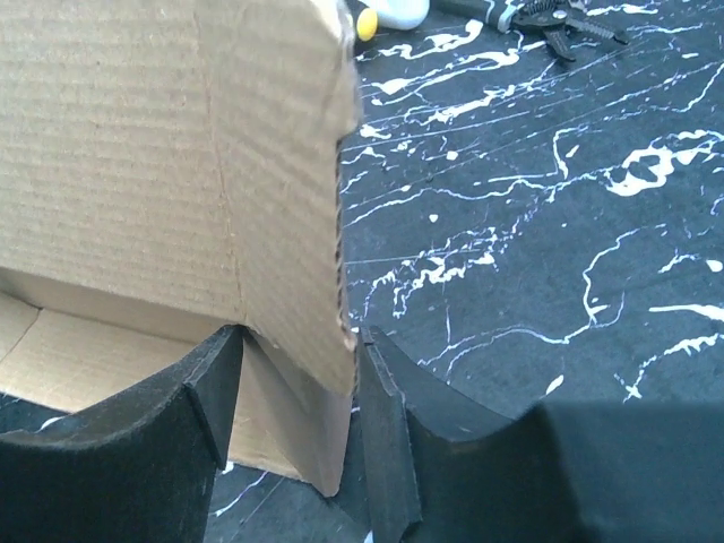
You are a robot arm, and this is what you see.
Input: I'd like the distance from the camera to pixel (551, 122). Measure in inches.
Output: 11.7 inches
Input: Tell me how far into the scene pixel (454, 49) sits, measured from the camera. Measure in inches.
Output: 13.8 inches
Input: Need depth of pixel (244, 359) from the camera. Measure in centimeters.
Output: 15.8 centimeters
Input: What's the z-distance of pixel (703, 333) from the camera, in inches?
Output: 8.3 inches
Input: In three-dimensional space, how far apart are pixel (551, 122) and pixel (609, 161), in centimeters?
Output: 4.2 centimeters
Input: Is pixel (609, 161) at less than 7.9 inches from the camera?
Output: no
